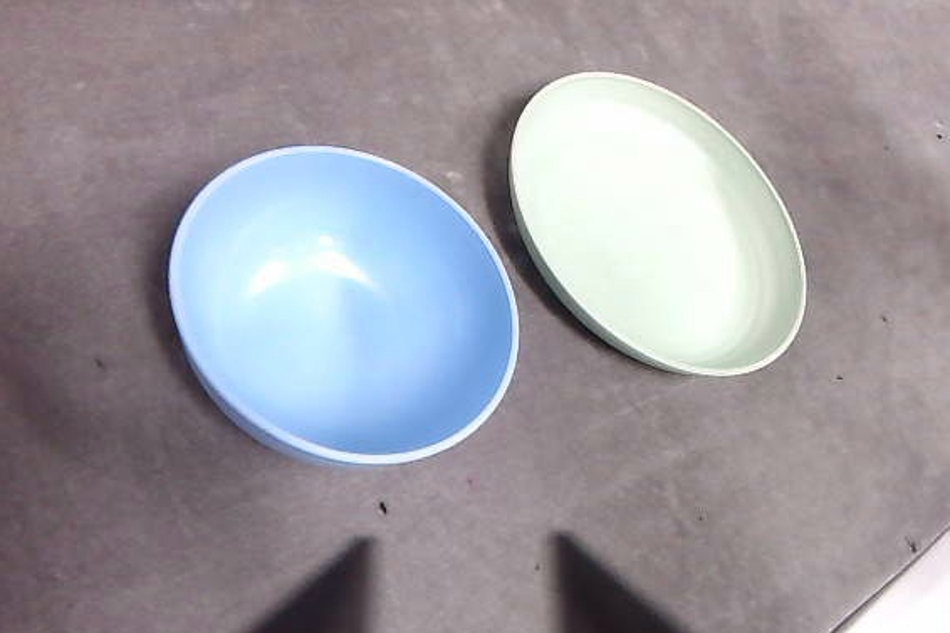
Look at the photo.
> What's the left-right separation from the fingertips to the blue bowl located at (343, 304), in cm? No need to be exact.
6 left
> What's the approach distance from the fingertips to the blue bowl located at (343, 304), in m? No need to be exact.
0.23
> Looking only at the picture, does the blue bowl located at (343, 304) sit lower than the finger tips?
no
